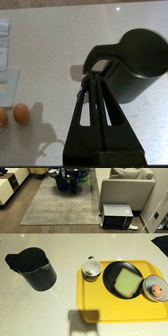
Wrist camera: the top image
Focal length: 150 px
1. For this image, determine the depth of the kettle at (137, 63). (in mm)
301 mm
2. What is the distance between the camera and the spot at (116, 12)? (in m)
0.580 m
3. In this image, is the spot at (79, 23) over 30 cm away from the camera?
yes
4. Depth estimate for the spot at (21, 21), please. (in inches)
21.1 in
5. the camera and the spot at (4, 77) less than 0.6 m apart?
yes
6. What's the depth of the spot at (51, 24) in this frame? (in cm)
54.4 cm
